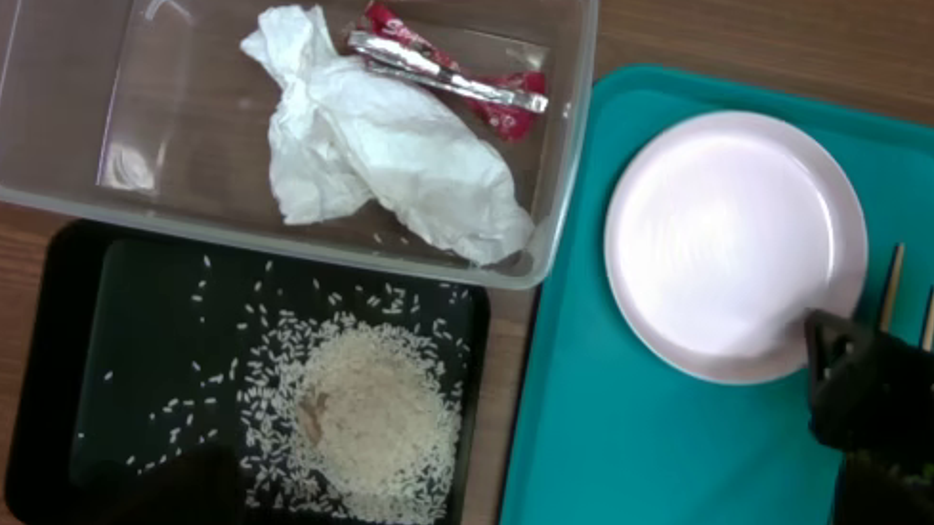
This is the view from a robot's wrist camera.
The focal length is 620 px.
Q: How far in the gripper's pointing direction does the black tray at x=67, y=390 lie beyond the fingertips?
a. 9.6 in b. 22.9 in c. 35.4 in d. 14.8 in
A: a. 9.6 in
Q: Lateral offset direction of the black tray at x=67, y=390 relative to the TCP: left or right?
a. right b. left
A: b. left
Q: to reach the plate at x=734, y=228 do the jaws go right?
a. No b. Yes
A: b. Yes
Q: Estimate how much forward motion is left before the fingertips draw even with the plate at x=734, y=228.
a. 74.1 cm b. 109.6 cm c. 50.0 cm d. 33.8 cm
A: d. 33.8 cm
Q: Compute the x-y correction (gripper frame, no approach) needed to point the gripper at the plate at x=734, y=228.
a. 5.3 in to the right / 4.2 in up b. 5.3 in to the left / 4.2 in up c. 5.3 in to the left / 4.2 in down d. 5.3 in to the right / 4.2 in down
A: d. 5.3 in to the right / 4.2 in down
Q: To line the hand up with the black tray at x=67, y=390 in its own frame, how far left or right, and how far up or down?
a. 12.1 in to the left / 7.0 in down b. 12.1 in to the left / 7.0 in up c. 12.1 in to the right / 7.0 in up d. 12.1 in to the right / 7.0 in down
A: a. 12.1 in to the left / 7.0 in down
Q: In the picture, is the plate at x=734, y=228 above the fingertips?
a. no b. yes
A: b. yes
